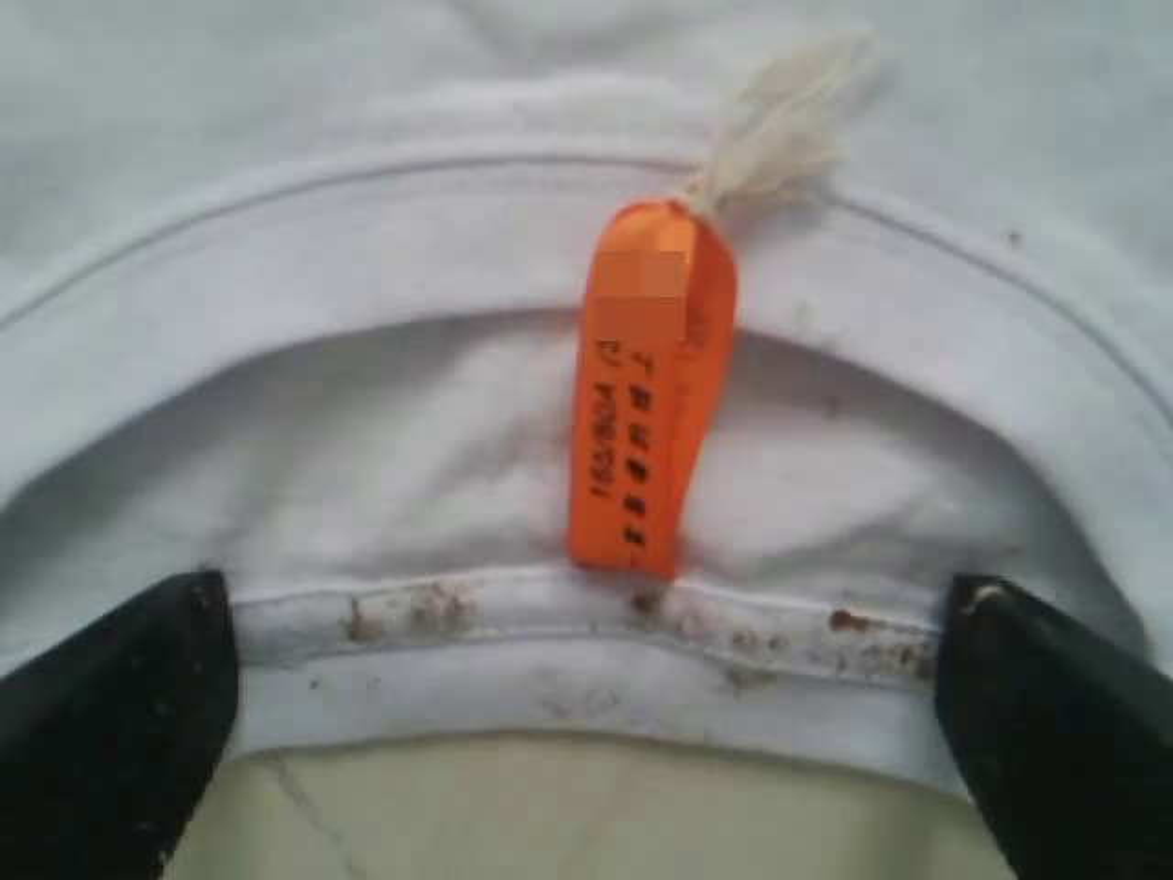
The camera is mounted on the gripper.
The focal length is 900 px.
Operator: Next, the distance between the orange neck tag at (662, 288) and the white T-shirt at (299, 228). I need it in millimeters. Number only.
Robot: 46
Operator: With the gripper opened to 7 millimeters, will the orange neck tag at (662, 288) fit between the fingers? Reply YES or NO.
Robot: NO
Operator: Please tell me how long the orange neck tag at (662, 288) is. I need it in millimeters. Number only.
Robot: 47
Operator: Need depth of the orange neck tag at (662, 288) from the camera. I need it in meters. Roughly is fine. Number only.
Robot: 0.10
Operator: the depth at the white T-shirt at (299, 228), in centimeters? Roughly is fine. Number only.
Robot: 11
